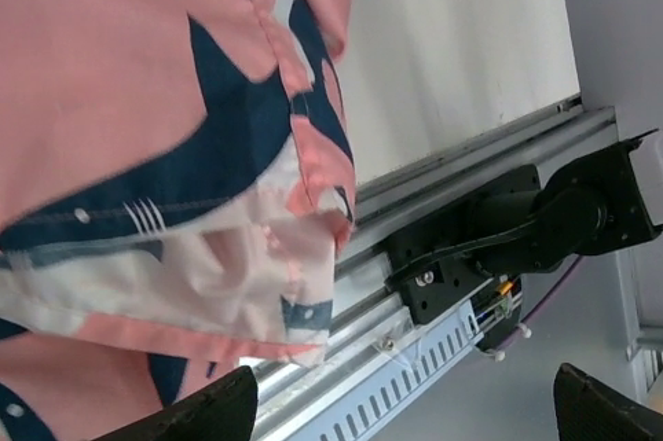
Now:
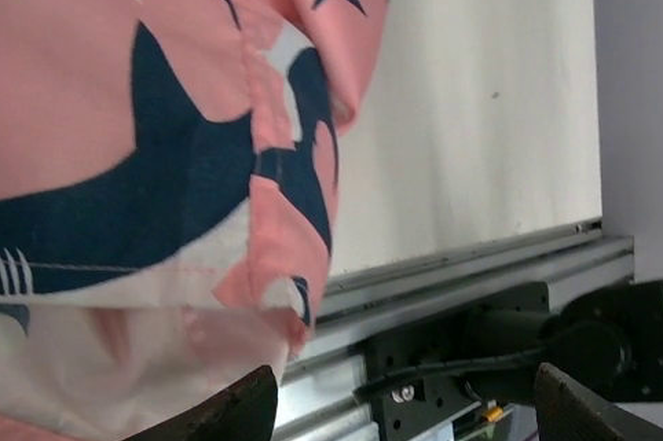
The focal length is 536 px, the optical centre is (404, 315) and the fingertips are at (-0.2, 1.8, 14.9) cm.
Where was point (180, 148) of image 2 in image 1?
[237, 106]
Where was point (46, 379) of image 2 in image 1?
[177, 291]
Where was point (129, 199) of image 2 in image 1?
[213, 150]
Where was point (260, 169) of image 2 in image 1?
[295, 111]
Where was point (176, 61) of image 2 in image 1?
[221, 40]
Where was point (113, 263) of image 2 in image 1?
[213, 196]
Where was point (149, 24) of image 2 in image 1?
[195, 15]
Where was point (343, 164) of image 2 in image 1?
[343, 90]
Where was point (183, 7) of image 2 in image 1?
out of view
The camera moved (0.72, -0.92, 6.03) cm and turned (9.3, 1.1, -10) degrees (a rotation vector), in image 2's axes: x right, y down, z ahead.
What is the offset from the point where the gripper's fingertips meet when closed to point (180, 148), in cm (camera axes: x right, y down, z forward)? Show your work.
In image 1: (237, 106)
Lens distortion: small
With the camera's turn undone = (237, 106) rotated by (-9.3, -1.1, 10) degrees = (264, 175)
Shift in x = 264 - 180 = 84 px
Pixels from centre = 264 - 404 = -140 px
Depth = (focal length * move right - pixels from centre * move ahead) / shift = (536 * 0.72 - (-140) * 6.03) / 84 = (385.92 - (-844.2)) / 84 = 1230.12 / 84 = 14.6 cm
Right of the camera = (x - centre x) * depth / focal length = (180 - 404) * 14.6 / 536 = -6.1 cm
Down from the camera = (y - centre y) * depth / focal length = (148 - 315) * 14.6 / 536 = -4.5 cm
Offset = (right, down, depth) - fingertips = (-6.1, -4.5, 14.6) - (-0.2, 1.8, 14.9) = (-5.9, -6.3, -0.3) cm
Would closing now pinch that exact spot? no
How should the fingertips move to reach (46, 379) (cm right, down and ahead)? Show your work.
In image 1: (177, 291)
Lens distortion: small
With the camera's turn undone = (177, 291) rotated by (-9.3, -1.1, 10) degrees = (165, 338)
Shift in x = 165 - 46 = 119 px
Pixels from centre = 165 - 404 = -239 px
Depth = (focal length * move right - pixels from centre * move ahead) / shift = (536 * 0.72 - (-239) * 6.03) / 119 = (385.92 - (-1441.17)) / 119 = 1827.09 / 119 = 15.4 cm
Right of the camera = (x - centre x) * depth / focal length = (46 - 404) * 15.4 / 536 = -10.3 cm
Down from the camera = (y - centre y) * depth / focal length = (379 - 315) * 15.4 / 536 = 1.8 cm
Offset = (right, down, depth) - fingertips = (-10.3, 1.8, 15.4) - (-0.2, 1.8, 14.9) = (-10.1, 0.0, 0.5) cm
Would closing now pinch that exact spot? no
